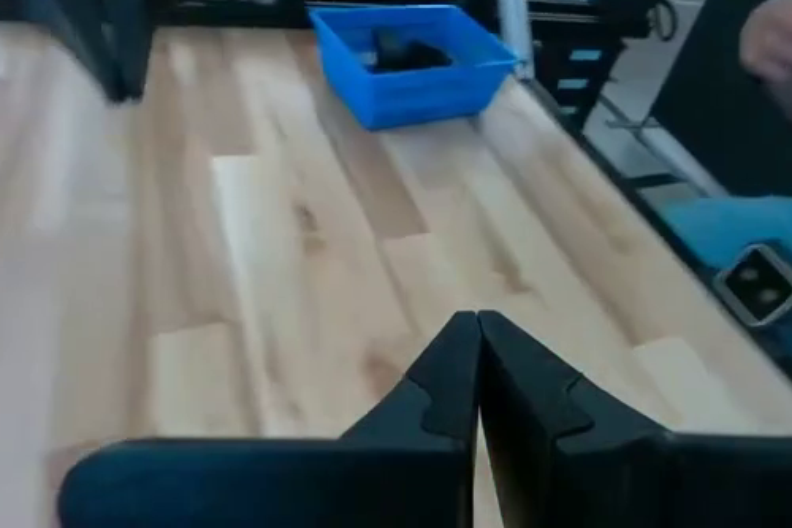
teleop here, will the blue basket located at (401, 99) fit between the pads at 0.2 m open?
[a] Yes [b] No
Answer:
[a] Yes
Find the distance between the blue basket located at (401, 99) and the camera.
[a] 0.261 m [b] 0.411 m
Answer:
[b] 0.411 m
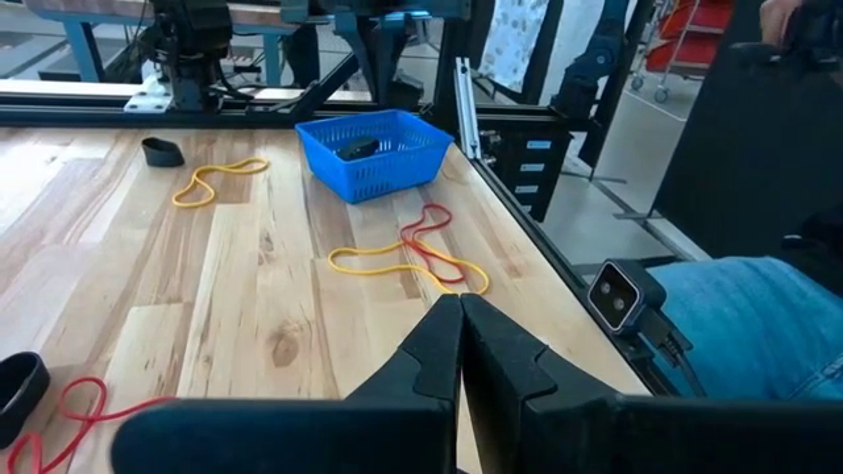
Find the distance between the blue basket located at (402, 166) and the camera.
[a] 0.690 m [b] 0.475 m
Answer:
[b] 0.475 m
